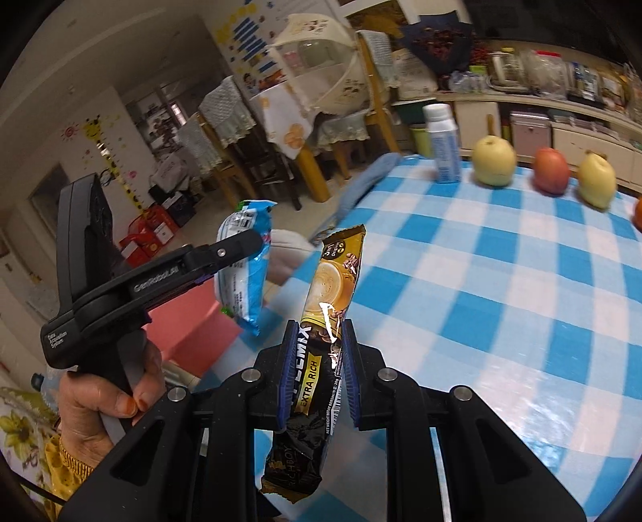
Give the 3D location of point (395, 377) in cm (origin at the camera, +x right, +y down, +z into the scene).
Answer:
(2.4, 3.7, 7.4)

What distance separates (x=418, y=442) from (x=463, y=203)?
0.362 m

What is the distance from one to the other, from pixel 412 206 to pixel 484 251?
0.149 m

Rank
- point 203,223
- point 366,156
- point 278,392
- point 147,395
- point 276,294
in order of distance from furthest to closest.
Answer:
point 203,223, point 366,156, point 276,294, point 147,395, point 278,392

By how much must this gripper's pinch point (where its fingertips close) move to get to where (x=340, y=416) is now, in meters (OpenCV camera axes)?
(0.014, 0.096, 0.058)

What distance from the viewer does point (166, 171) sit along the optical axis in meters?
2.534

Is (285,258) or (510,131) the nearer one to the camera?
(285,258)

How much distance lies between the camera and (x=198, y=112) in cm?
121.7

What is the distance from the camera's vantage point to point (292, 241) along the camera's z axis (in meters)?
0.408

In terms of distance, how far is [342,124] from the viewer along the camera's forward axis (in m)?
1.290

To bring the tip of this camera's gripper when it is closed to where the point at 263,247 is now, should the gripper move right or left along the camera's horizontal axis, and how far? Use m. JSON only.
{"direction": "left", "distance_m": 0.044}

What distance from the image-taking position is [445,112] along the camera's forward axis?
0.294 meters

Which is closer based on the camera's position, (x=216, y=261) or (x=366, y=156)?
(x=216, y=261)

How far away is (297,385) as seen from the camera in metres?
0.099

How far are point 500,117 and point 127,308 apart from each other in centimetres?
149.4

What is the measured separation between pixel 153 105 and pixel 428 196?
4.576 metres

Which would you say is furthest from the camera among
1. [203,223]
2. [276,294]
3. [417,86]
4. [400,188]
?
[203,223]

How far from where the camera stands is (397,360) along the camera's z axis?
20.8 centimetres

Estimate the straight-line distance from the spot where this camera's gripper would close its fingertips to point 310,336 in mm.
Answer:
18

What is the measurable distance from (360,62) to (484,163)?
43.46 inches

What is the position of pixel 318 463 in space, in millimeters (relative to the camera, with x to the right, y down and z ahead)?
(-2, 81, 78)

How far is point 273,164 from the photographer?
5.386 ft

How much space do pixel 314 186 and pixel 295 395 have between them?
4.814 feet

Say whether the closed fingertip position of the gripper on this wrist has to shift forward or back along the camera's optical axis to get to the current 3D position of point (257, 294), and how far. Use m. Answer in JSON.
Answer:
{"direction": "forward", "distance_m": 0.042}

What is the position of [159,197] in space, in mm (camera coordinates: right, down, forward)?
(-2130, -884, 2615)

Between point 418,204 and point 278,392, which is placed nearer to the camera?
point 278,392

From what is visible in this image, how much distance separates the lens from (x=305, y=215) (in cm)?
149.4
